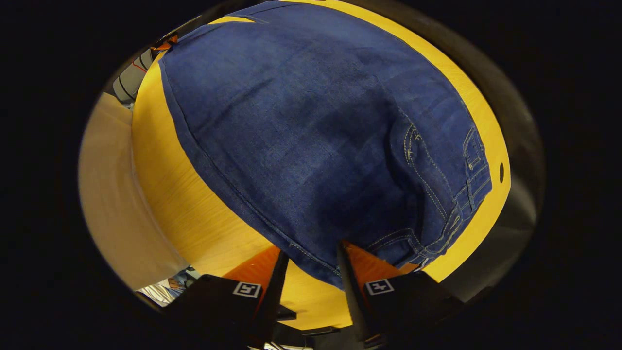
<question>Say the depth of the surface at x=211, y=183. (in m)</question>
<answer>0.123 meters.</answer>
<question>Distance between the surface at x=211, y=183 and the surface at x=273, y=261 please
(in m)</question>
<answer>0.095 meters.</answer>
<question>Give me the depth of the surface at x=234, y=243. (in m)</question>
<answer>0.134 meters.</answer>
<question>At what distance from the camera does the surface at x=261, y=261 appear? (in m)</question>
<answer>0.102 meters.</answer>
<question>What's the length of the vector from the surface at x=199, y=118 to the surface at x=261, y=261? (in m)</question>
<answer>0.163 meters.</answer>
<question>camera to the surface at x=277, y=87 distance pls
(in m)</question>
<answer>0.119 meters.</answer>
